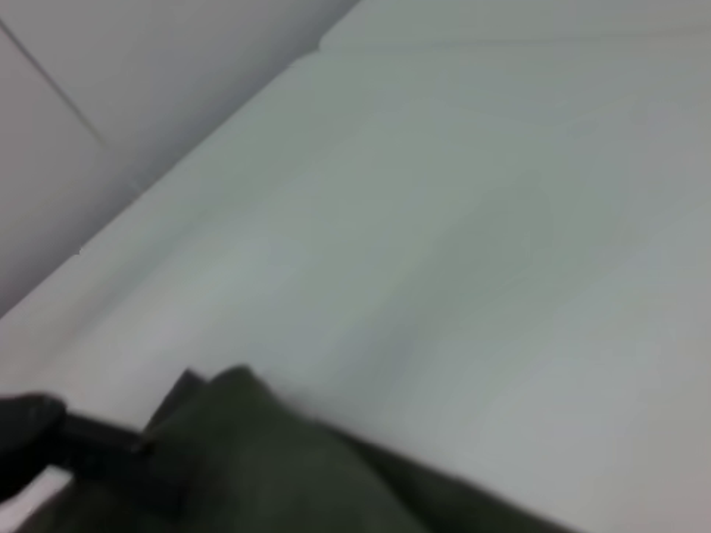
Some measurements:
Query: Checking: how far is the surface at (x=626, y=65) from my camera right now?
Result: Approx. 0.475 m.
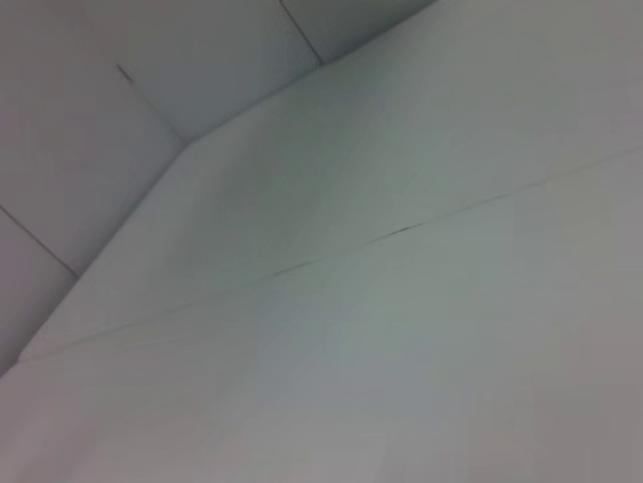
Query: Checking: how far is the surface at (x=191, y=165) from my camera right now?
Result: Approx. 1.166 m.
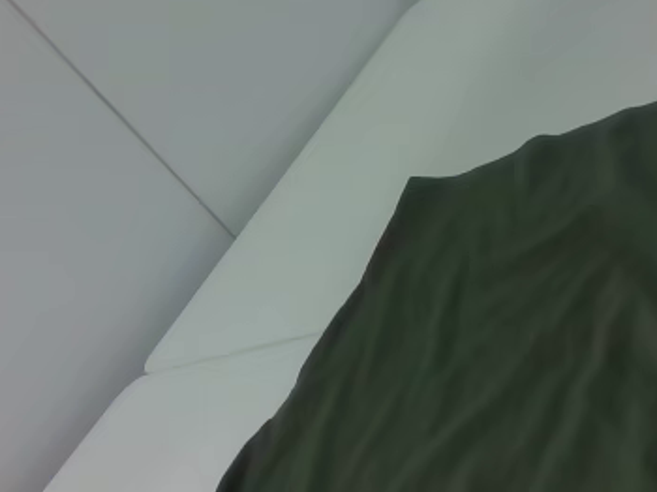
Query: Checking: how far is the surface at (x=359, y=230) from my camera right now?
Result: Approx. 0.930 m.
